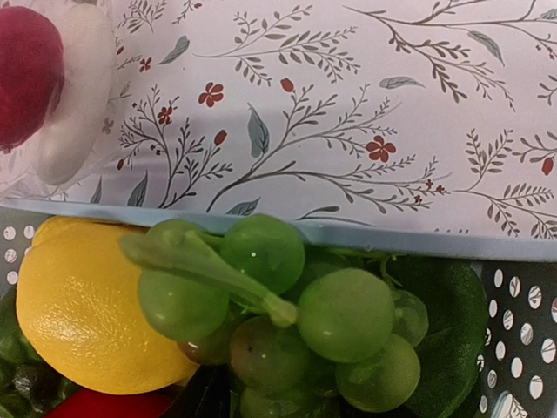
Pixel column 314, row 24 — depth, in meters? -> Roughly 0.152 meters from the viewpoint.
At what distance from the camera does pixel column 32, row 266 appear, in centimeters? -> About 7.6 centimeters from the camera.
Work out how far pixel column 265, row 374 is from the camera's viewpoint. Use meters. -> 0.061 meters from the camera.
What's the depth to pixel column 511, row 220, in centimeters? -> Looks like 12.5 centimeters.
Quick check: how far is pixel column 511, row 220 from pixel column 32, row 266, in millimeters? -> Around 214 millimeters.
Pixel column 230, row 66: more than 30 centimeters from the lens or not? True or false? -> false
